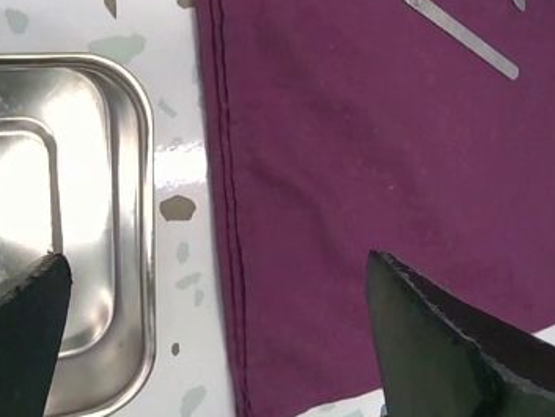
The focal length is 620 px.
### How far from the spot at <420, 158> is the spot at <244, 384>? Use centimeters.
approx 16.6 centimeters

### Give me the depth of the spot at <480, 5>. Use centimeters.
Around 35.5 centimeters.

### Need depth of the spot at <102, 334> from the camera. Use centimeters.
Somewhere near 30.2 centimeters.

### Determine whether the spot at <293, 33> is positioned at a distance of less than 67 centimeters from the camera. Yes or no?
yes

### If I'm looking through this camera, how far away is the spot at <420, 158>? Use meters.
Depth: 0.366 meters.

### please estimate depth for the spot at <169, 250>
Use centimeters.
About 31.3 centimeters.

